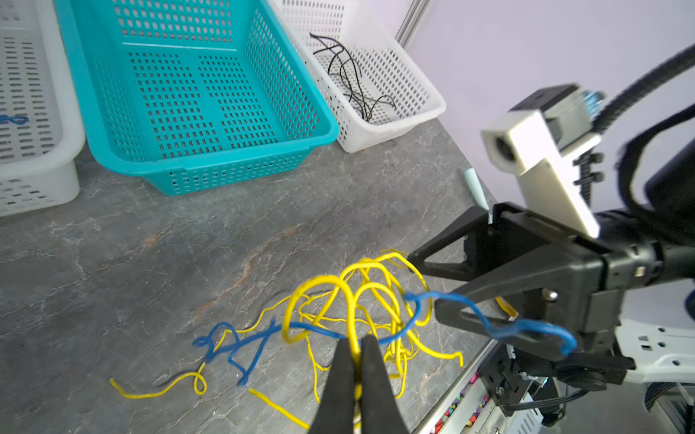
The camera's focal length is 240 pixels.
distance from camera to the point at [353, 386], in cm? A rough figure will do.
7
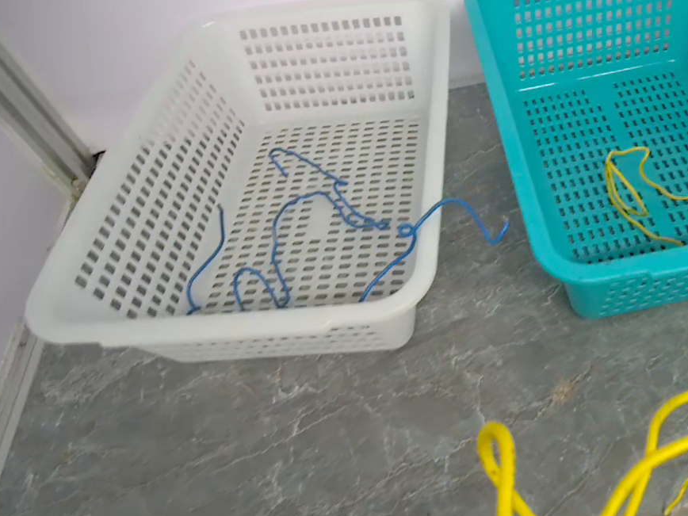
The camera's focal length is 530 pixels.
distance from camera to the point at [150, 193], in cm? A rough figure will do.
50
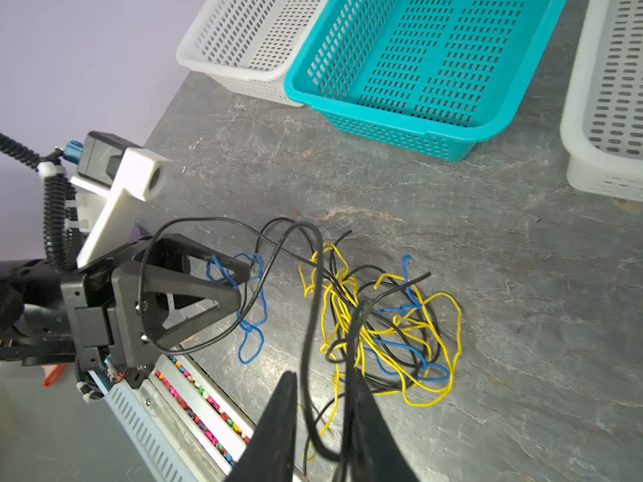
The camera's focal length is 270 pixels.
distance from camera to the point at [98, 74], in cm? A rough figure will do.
54
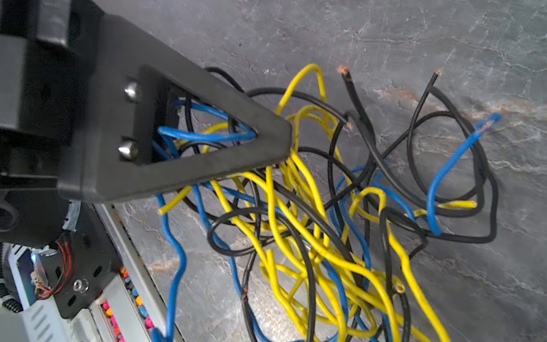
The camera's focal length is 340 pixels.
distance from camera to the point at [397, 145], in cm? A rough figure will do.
24
